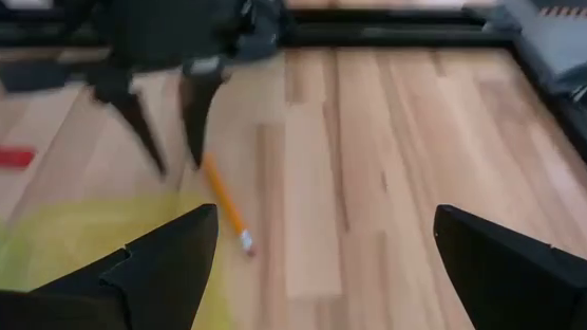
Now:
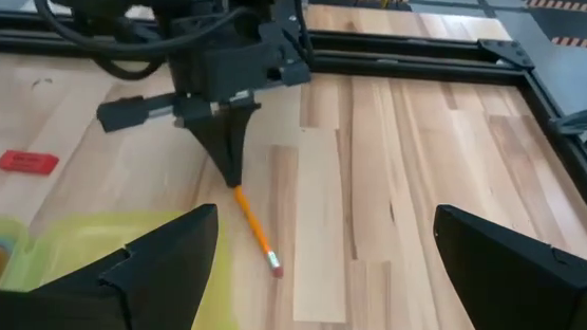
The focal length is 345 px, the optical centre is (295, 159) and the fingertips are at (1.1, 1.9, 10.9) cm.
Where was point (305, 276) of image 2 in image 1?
[297, 252]
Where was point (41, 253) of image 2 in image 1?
[18, 245]
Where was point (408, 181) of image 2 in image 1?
[399, 150]
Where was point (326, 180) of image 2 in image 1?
[315, 154]
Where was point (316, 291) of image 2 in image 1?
[309, 265]
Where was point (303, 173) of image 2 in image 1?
[290, 150]
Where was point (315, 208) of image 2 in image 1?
[304, 184]
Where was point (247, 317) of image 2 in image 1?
[238, 299]
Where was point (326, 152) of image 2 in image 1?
[313, 126]
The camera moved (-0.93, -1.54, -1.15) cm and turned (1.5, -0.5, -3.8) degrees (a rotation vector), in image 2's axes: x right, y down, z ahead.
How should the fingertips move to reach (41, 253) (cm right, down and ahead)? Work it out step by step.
Match in image 1: (18, 245)
Lens distortion: small
Without the rotation = (18, 245) rotated by (-1.5, 0.5, 3.8) degrees = (16, 236)
Parallax in x = 16 - 41 = -25 px
Pixels from centre = 16 - 295 = -279 px
Depth = (focal length · move right - pixels from centre · move ahead) / parallax = (345 · (-0.93) - (-279) · (-1.15)) / (-25) = (-320.85 - 320.85) / (-25) = -641.7 / (-25) = 25.7 cm
Right of the camera ≈ -19.2 cm
Down from the camera ≈ 7.0 cm
From the fingertips = (right, down, depth) - fingertips = (-19.2, 7.0, 25.7) - (1.1, 1.9, 10.9) = (-20.3, 5.1, 14.8) cm
Between the fingers? no
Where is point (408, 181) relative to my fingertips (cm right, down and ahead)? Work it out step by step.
Match in image 1: (399, 150)
Lens distortion: small
Without the rotation = (399, 150) rotated by (-1.5, 0.5, 3.8) degrees = (402, 166)
Parallax in y = 166 - 181 = -15 px
Pixels from centre = 166 - 159 = 7 px
Depth = (focal length · move down - pixels from centre · move ahead) / parallax = (345 · (-1.54) - 7 · (-1.15)) / (-15) = (-531.3 - (-8.05)) / (-15) = -523.25 / (-15) = 34.9 cm
Right of the camera = (x - centre x) · depth / focal length = (408 - 295) · 34.9 / 345 = 11.4 cm
Down from the camera = (y - centre y) · depth / focal length = (181 - 159) · 34.9 / 345 = 2.2 cm
From the fingertips = (right, down, depth) - fingertips = (11.4, 2.2, 34.9) - (1.1, 1.9, 10.9) = (10.3, 0.3, 24.0) cm
Between the fingers? no
